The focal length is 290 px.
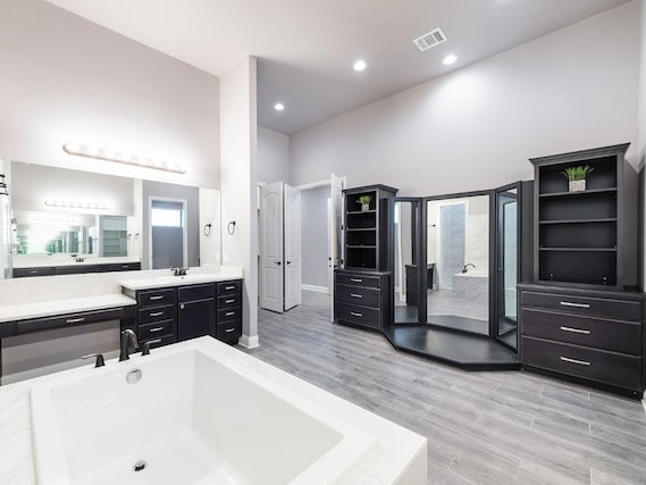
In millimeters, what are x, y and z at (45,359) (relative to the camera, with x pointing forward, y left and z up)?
(2389, 2433, -1024)

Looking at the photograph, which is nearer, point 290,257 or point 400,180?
point 400,180

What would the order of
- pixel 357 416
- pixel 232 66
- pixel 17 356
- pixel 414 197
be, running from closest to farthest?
1. pixel 357 416
2. pixel 17 356
3. pixel 232 66
4. pixel 414 197

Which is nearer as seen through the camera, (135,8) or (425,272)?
(135,8)

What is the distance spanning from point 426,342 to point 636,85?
10.5 feet

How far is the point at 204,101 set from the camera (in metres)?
3.66

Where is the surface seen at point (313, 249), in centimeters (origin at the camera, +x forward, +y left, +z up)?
(677, 24, -16)

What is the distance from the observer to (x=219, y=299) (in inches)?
128

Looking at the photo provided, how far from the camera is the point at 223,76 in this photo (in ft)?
12.3

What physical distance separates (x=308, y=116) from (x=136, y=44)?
2.78 metres

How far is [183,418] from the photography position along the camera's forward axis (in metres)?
1.80

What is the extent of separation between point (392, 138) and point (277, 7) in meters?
2.44

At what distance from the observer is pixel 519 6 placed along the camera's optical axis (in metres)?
2.81

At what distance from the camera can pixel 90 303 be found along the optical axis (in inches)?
95.9

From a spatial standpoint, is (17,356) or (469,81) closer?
(17,356)

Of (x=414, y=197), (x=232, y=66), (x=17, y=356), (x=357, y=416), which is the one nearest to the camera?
(x=357, y=416)

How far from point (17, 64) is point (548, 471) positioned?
192 inches

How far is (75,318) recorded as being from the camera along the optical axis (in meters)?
2.26

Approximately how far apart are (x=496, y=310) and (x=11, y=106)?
17.3ft

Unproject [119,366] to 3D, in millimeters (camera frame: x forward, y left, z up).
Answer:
(1650, 1218, -739)

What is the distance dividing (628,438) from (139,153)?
478 cm

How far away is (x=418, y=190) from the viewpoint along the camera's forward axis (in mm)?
4232

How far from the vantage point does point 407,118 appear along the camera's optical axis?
433cm
